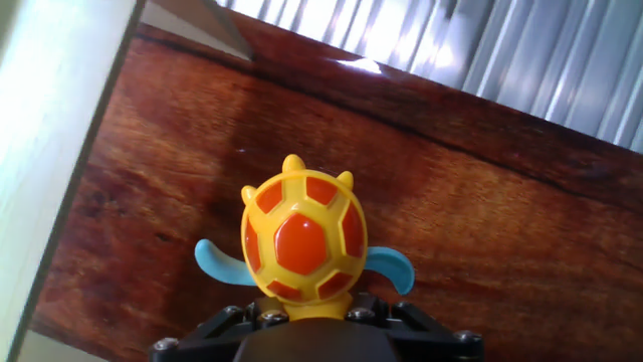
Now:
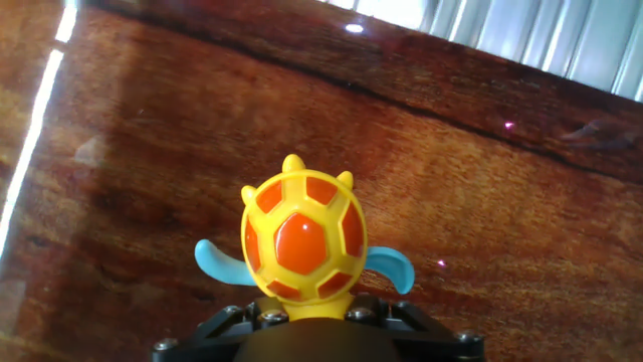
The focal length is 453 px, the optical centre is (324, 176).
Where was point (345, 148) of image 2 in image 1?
[396, 173]
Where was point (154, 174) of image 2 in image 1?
hidden
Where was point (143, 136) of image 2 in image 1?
[248, 159]
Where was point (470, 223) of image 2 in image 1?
[489, 232]
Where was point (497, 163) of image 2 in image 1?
[510, 187]
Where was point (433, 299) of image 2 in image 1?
[460, 288]
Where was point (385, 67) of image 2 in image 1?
[428, 115]
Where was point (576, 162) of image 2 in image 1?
[569, 188]
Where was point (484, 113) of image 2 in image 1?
[501, 150]
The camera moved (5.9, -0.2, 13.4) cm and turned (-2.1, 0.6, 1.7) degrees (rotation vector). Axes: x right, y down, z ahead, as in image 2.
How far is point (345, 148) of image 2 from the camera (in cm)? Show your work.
Same point in image 1: (396, 173)
Lens distortion: small
Corrected for the turn = (396, 173) rotated by (2.1, -0.6, -1.7) degrees = (391, 154)
Disparity in x = 391 - 345 = 46 px
Pixels from centre = 391 - 324 = 67 px
Depth = (focal length * move right - pixels from centre * move ahead) / disparity = (453 * 5.9 - 67 * 13.4) / 46 = (2672.7 - 897.8) / 46 = 1774.9 / 46 = 38.6 cm
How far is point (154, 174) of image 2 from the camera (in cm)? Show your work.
Same point in image 1: hidden, so can't triangulate
Depth by eye ≈ 38.5 cm
